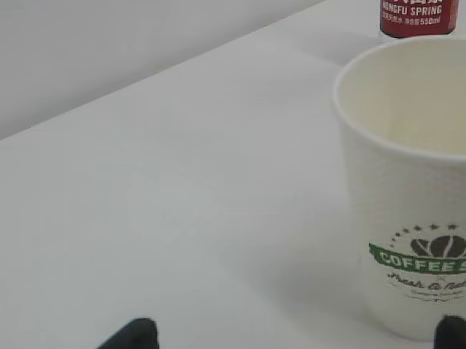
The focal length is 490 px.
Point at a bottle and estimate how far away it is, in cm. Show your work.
Pixel: (404, 17)
Edge pixels: (381, 19), (456, 19)
Size in pixels = 456 - 381 = 75 px
Real size ≈ 6.3 cm
Distance = focal length · real size / size in pixels = 490 · 6.3 / 75 = 41.2 cm
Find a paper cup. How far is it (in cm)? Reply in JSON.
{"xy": [458, 125], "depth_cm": 21.9}
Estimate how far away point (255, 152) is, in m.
0.37
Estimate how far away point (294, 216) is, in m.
0.31
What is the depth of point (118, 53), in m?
0.47
